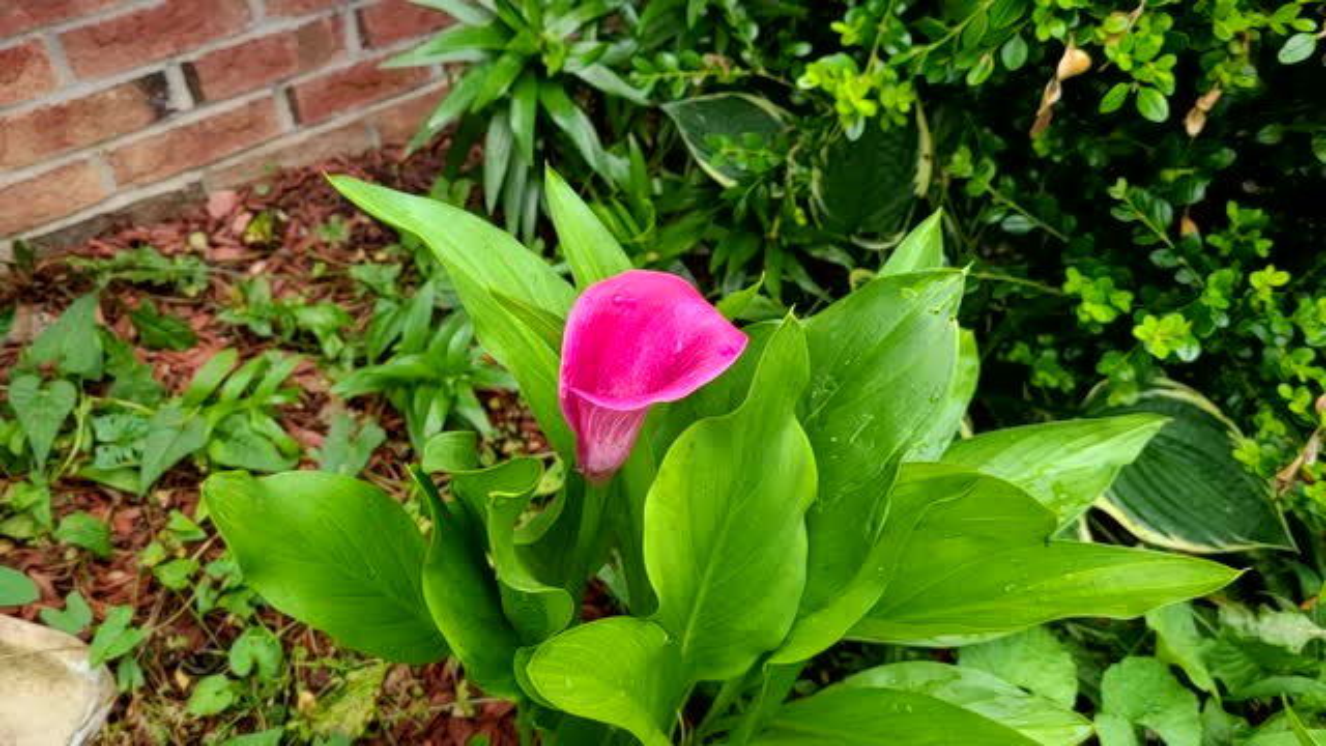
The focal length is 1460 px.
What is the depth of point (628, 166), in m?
1.42
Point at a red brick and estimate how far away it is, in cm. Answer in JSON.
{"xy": [195, 144], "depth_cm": 143.0}
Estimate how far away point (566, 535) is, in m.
0.98
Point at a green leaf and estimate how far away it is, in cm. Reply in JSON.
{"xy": [1005, 564], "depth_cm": 88.7}
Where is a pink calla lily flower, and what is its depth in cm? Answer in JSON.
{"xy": [635, 359], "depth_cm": 77.3}
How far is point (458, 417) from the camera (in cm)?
128.7
